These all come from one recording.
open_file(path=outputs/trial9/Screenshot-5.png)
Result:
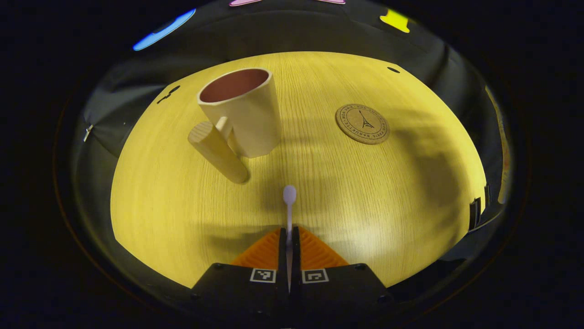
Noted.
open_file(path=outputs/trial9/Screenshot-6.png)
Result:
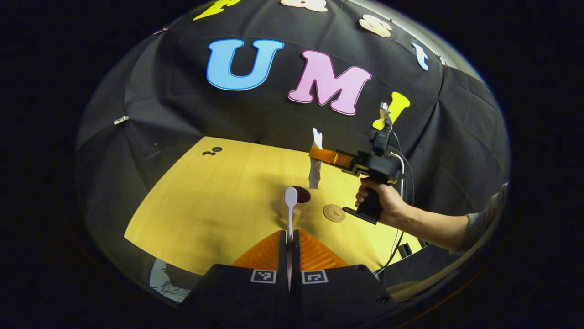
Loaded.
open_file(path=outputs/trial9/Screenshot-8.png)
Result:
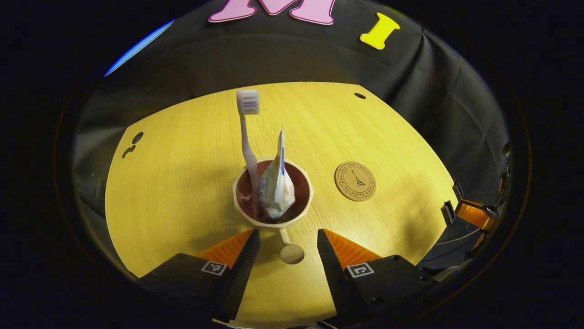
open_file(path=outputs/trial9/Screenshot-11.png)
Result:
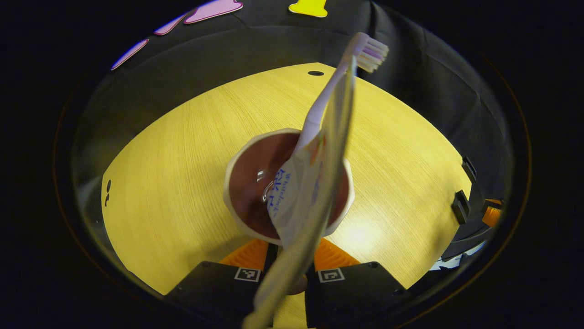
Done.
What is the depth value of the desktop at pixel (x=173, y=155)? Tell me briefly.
22.6 centimetres.

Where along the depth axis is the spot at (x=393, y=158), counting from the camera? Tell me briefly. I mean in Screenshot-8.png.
Close to 30.8 centimetres.

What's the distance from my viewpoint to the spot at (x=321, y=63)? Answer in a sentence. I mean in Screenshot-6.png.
It's 45.9 centimetres away.

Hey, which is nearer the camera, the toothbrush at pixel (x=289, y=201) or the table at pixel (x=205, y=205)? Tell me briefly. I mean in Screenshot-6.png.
The toothbrush, by the look of it.

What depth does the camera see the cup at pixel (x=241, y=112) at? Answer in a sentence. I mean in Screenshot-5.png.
I'd estimate 11.3 centimetres.

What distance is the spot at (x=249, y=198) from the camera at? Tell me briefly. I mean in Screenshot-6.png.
Approximately 47.2 centimetres.

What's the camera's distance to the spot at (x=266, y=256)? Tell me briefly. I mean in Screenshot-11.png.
Roughly 8.5 centimetres from the viewpoint.

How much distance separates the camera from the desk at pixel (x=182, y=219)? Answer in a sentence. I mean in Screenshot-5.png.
It's 15.6 centimetres away.

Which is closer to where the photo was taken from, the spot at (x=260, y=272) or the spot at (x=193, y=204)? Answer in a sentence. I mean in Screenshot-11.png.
The spot at (x=260, y=272) is closer to the camera.

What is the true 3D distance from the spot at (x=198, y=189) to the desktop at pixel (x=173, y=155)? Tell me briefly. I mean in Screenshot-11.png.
Approximately 12.3 centimetres.

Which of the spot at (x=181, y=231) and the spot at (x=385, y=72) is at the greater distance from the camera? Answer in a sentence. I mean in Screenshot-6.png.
It's the spot at (x=385, y=72).

